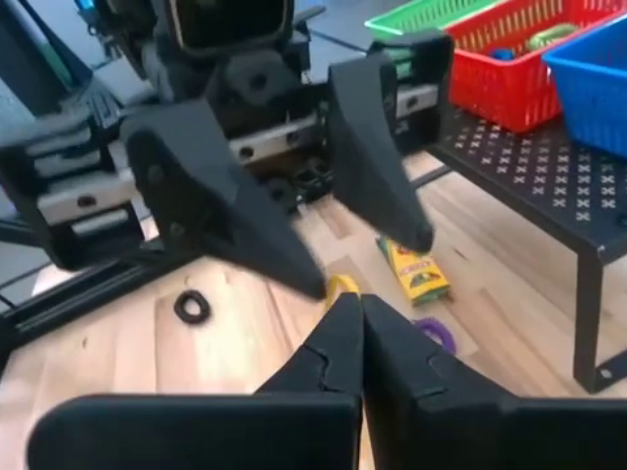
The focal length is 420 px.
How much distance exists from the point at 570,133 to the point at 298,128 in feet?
0.635

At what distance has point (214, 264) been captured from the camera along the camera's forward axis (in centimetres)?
53.9

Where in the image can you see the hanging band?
(341, 283)

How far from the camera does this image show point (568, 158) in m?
0.252

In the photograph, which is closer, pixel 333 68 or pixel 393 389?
pixel 393 389

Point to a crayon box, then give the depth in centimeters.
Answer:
[413,272], 39.1 centimeters

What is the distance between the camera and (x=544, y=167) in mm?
253

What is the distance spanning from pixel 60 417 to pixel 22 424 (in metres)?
0.517

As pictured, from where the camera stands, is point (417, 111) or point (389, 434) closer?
point (389, 434)

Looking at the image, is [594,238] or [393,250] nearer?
[594,238]

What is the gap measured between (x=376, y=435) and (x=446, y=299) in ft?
1.021

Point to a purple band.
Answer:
[434, 332]

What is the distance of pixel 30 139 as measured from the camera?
0.430ft

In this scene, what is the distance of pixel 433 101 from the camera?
0.197m

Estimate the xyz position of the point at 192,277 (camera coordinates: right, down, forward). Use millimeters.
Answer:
(-151, 53, 533)

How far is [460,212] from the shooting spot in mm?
456

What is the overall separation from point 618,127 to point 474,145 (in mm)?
92

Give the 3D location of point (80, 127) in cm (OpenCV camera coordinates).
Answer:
(-7.5, -3.5, 13.8)

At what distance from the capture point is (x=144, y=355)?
0.451 meters

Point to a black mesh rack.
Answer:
(589, 196)

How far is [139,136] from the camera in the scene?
0.436 feet
